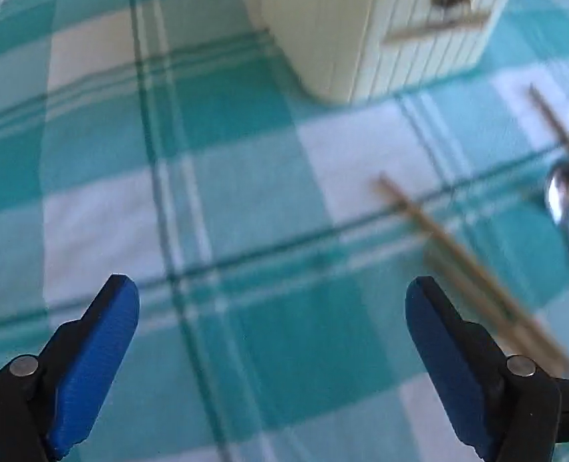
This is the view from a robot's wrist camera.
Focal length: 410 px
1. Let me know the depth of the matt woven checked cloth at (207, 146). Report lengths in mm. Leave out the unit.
255
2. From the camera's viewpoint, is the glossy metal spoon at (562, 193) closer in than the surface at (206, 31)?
yes
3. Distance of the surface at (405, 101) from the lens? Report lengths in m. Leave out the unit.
0.274
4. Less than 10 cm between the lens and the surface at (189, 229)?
no
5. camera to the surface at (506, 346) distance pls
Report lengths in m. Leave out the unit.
0.210
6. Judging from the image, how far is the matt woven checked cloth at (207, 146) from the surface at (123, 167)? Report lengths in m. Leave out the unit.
0.057
